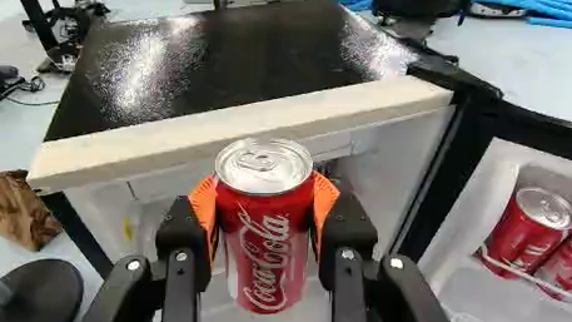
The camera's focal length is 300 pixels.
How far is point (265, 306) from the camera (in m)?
0.17
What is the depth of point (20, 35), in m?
2.64
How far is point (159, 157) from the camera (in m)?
0.27
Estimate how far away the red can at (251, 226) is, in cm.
15.2
